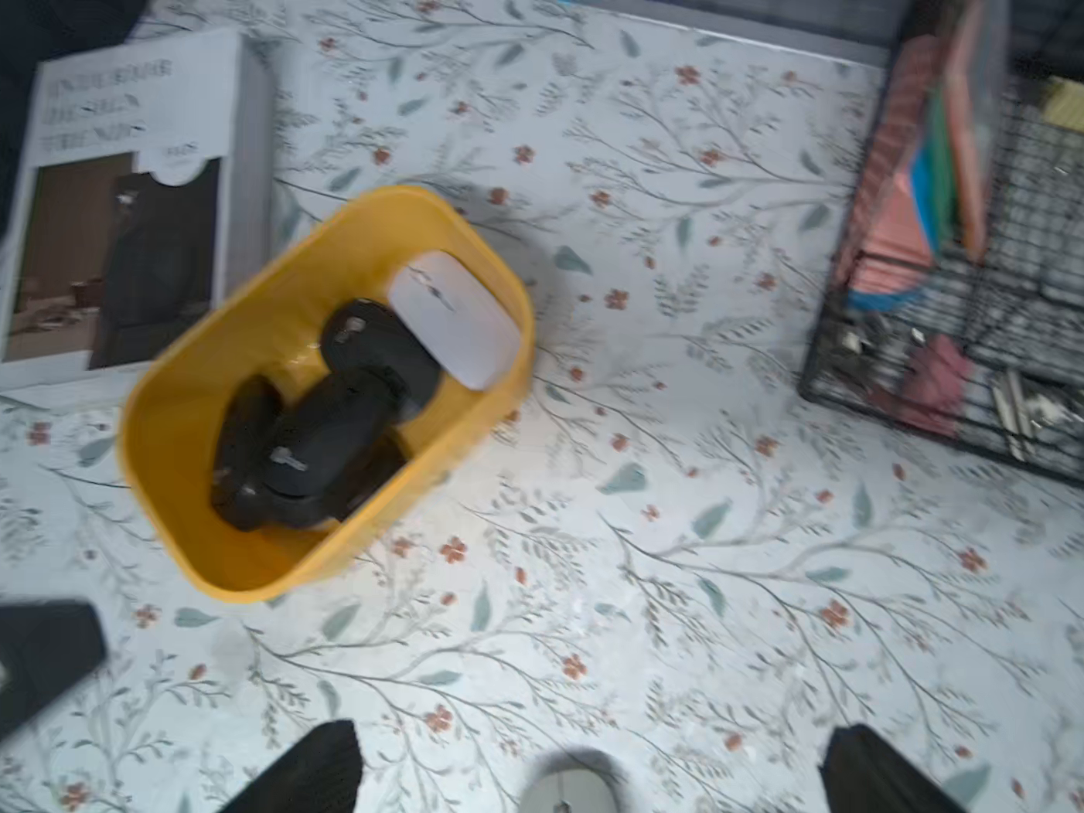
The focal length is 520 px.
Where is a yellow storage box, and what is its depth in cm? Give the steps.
Pixel: (158, 474)
Opposite edges: (161, 538), (496, 253)
Apparent size = sqrt((496 - 161)**2 + (538 - 253)**2) = 440 px
Physical size ~ 25.1 cm
Distance = focal length * physical size / apparent size = 520 * 25.1 / 440 = 29.7 cm
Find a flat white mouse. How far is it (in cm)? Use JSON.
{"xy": [457, 318], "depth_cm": 36.2}
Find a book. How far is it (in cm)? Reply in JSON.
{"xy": [126, 209], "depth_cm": 38.1}
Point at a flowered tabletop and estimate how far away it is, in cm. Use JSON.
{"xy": [679, 562], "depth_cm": 33.8}
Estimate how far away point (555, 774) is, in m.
0.303
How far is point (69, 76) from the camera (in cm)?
41.5
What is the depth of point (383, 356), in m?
0.349
